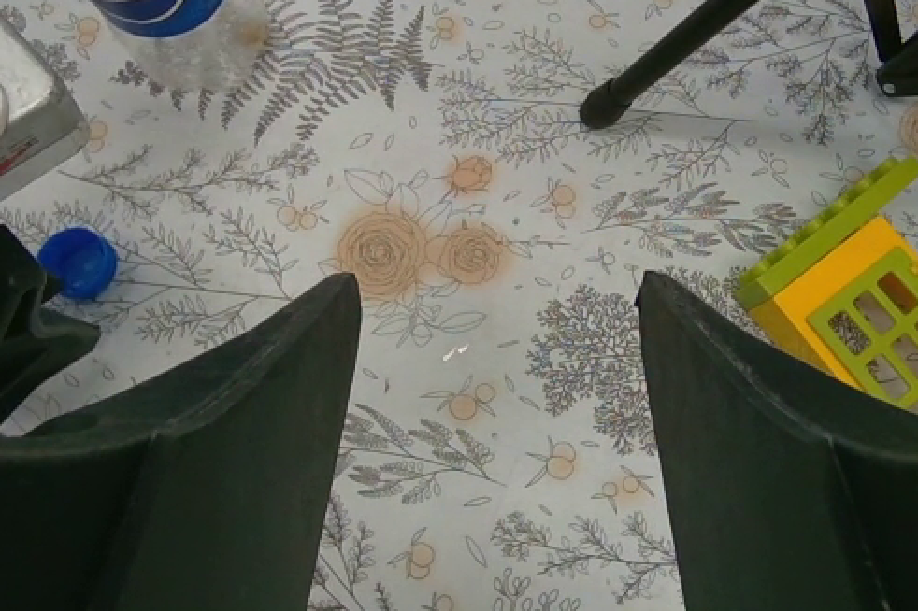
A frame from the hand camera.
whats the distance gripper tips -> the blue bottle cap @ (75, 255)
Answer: 0.248m
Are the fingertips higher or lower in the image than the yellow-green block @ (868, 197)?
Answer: Lower
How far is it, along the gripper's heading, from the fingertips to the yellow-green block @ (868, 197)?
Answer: 0.123m
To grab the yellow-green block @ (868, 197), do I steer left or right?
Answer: Right
